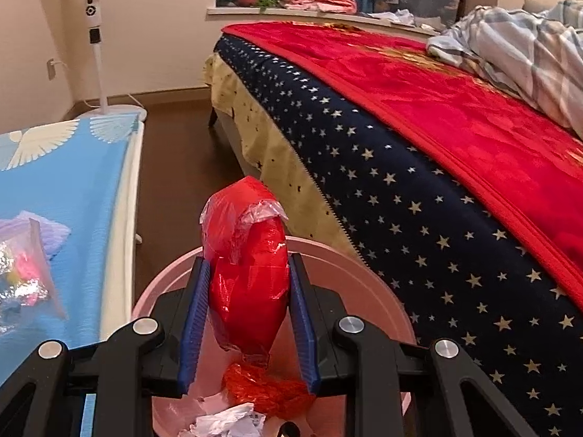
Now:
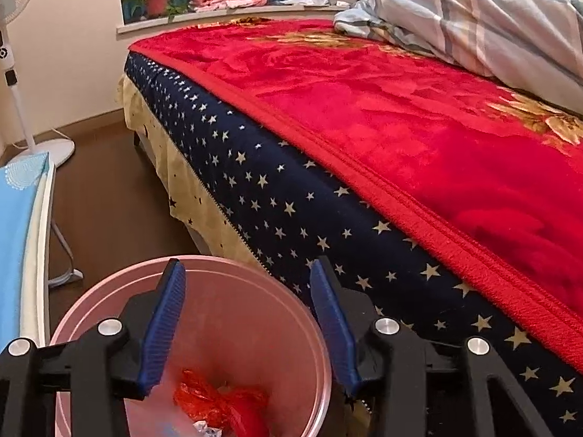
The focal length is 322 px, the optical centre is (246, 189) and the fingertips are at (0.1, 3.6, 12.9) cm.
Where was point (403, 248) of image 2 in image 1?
[514, 254]
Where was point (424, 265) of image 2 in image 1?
[530, 270]
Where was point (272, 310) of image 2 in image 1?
[360, 300]
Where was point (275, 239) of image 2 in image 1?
[387, 234]
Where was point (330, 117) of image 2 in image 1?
[452, 135]
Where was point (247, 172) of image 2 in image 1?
[373, 168]
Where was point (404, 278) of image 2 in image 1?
[512, 279]
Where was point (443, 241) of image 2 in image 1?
[546, 253]
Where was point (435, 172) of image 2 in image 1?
[539, 198]
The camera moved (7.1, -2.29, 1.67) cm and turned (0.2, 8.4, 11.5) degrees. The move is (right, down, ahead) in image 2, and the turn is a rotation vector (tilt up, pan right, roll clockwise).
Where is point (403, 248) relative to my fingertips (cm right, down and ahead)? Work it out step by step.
Same point in image 1: (514, 254)
Lens distortion: too large to triangulate
Depth ≈ 16.0 cm
Right of the camera ≈ 8.6 cm
Down from the camera ≈ 3.3 cm
Offset = (right, down, depth) − fingertips = (8.6, 3.3, 16.0) − (0.1, 3.6, 12.9) = (8.5, -0.3, 3.1) cm
Would the fingertips close on that exact spot? no
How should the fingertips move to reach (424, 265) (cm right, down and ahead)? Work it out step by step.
Same point in image 1: (530, 270)
Lens distortion: noticeable, but triangulation still works here
Corrected for the turn = (530, 270) rotated by (-0.2, -8.4, -11.5) degrees = (464, 215)
Disparity in y = 215 − 265 = -50 px
Pixels from centre = 215 − 189 = 26 px
Depth = (focal length × move down − pixels from centre × move ahead) / disparity = (322 × (-2.29) − 26 × 1.67) / (-50) = (-737.38 − 43.42) / (-50) = -780.8 / (-50) = 15.6 cm
Right of the camera ≈ 9.9 cm
Down from the camera ≈ 4.3 cm
Offset = (right, down, depth) − fingertips = (9.9, 4.3, 15.6) − (0.1, 3.6, 12.9) = (9.8, 0.7, 2.7) cm
Would the fingertips close on that exact spot? no
